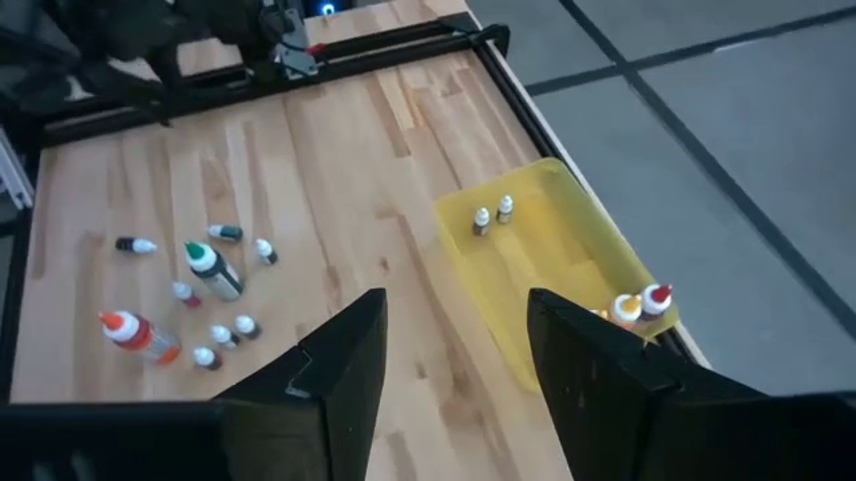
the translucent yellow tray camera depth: 58.0 centimeters.
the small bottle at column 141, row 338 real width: 3.3 centimeters.
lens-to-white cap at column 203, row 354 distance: 47.2 centimeters.
